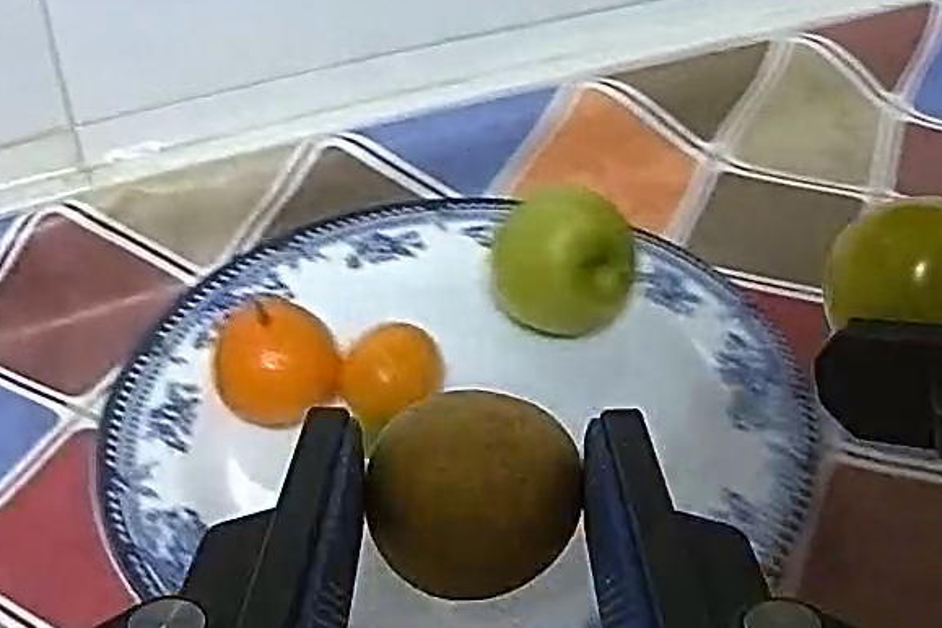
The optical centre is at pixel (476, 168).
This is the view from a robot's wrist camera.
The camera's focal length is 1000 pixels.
With the camera at the origin and axes x right, y down, z forward, what are the coordinates of the green apple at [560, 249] in inches? Answer: (1.1, 0.8, 12.5)
